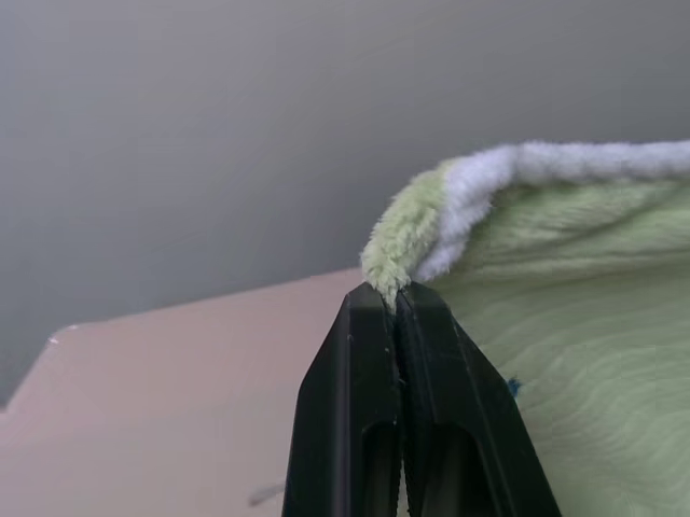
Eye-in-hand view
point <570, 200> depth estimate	10 cm
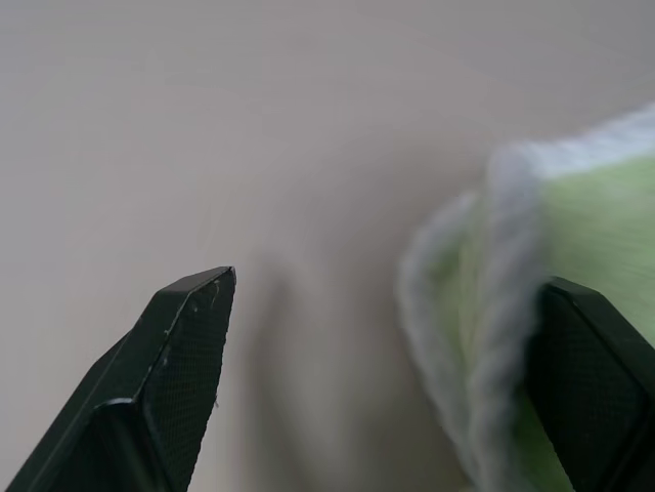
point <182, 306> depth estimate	7 cm
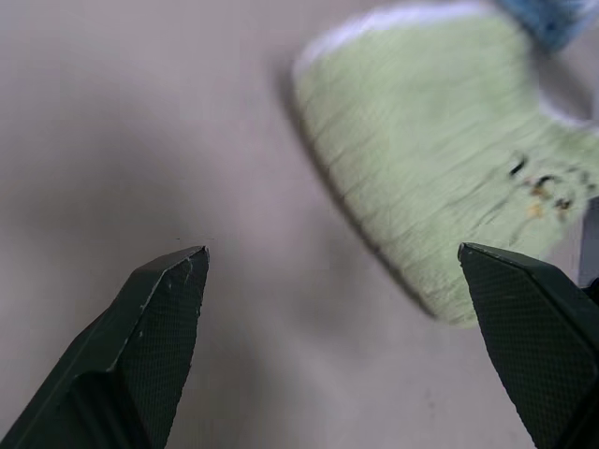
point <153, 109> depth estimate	13 cm
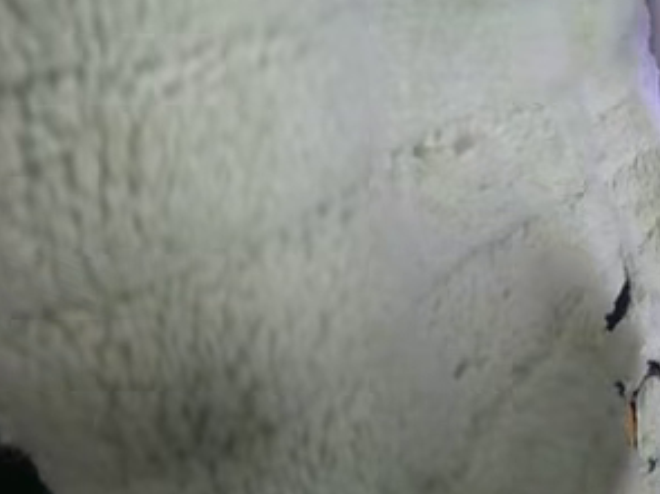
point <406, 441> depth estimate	7 cm
